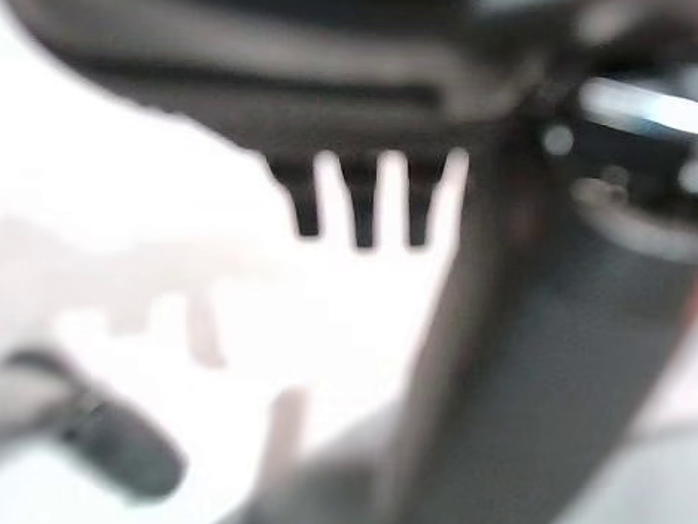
Input: Quick one: depth of the point at (285, 151)?
[A] 4 centimetres
[B] 2 centimetres
[C] 7 centimetres
[D] 1 centimetre
Output: [C] 7 centimetres
Input: What's the camera depth reading for the point at (524, 63)?
[A] 5 centimetres
[B] 3 centimetres
Output: [A] 5 centimetres
Input: Which one is closer up, the point at (469, 331) or the point at (685, 480)?
[A] the point at (469, 331)
[B] the point at (685, 480)
Output: [A] the point at (469, 331)
Input: Would you say the point at (572, 456) sits under 14 centimetres away from the camera?
[A] Yes
[B] No
Output: [A] Yes
